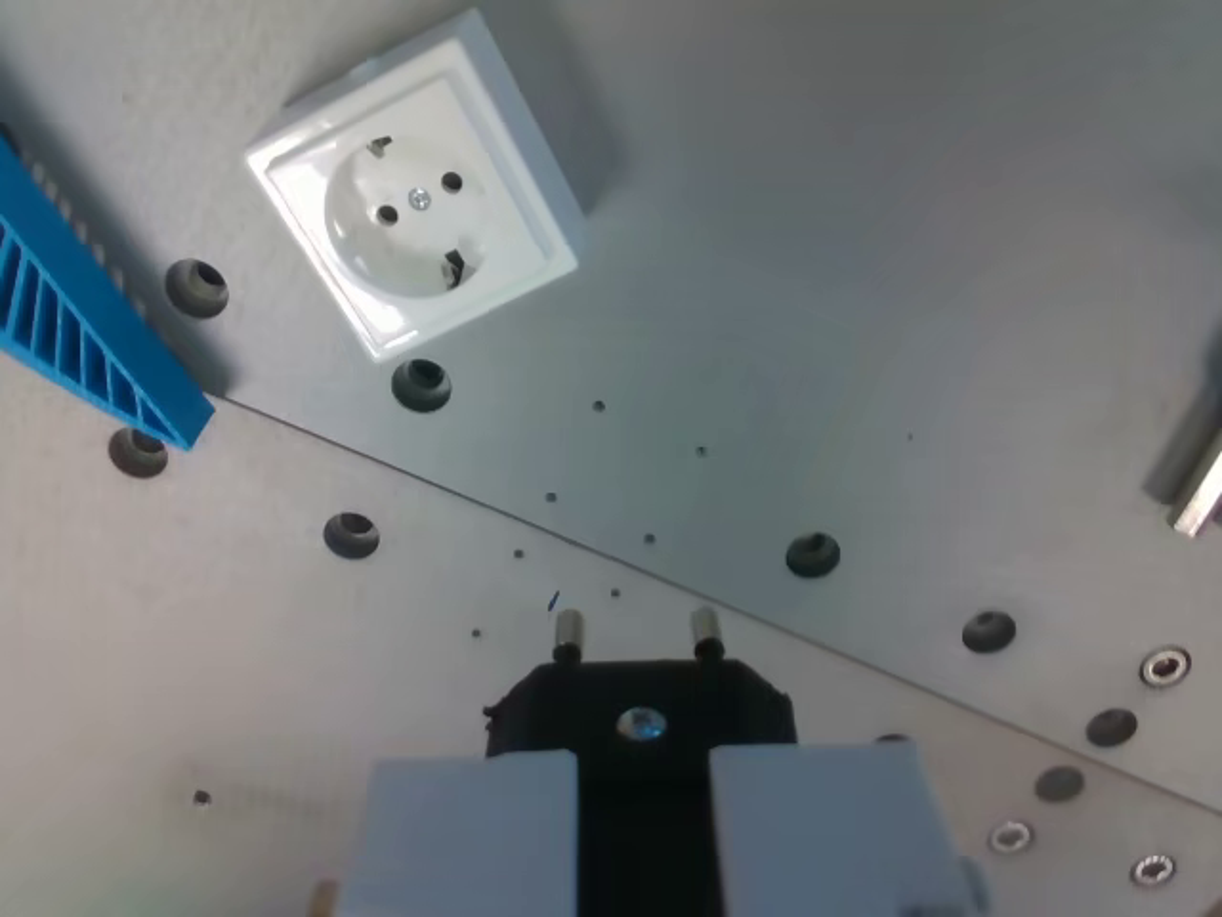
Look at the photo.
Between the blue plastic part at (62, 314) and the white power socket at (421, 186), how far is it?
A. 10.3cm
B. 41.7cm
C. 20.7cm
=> A
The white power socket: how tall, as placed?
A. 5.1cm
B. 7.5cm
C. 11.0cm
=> A
